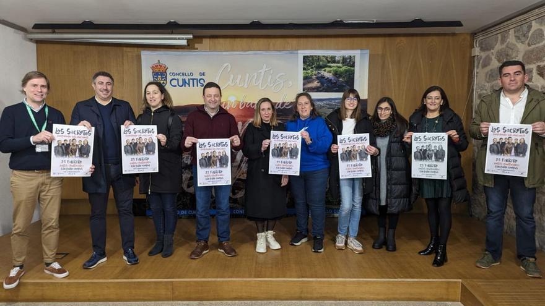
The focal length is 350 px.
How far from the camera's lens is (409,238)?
12.5 ft

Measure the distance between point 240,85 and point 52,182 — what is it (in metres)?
2.58

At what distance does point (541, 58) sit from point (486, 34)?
1.08m

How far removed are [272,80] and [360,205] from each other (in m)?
2.17

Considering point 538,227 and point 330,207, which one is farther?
point 330,207

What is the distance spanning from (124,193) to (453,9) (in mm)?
3821

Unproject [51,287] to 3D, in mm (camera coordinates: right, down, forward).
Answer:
(-1802, 1094, 2820)

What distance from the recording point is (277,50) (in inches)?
185

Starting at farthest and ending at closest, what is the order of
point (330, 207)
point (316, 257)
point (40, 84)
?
point (330, 207) > point (316, 257) > point (40, 84)

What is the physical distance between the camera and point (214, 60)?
15.3 ft

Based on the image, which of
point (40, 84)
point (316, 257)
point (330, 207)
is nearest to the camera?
point (40, 84)

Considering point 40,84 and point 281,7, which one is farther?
point 281,7

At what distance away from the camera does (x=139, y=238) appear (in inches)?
152

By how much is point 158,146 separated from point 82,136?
61 centimetres

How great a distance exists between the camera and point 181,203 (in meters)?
4.77

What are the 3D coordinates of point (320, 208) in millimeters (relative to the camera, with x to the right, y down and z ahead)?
(471, 541, 3404)

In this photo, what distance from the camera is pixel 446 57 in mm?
4691

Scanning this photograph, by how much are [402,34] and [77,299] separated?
187 inches

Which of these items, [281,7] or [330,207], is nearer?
[281,7]

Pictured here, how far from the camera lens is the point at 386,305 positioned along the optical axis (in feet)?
9.14

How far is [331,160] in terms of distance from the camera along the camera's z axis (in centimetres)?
334

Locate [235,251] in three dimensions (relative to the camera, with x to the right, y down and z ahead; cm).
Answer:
(-36, 95, 334)

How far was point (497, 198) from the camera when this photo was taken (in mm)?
2982
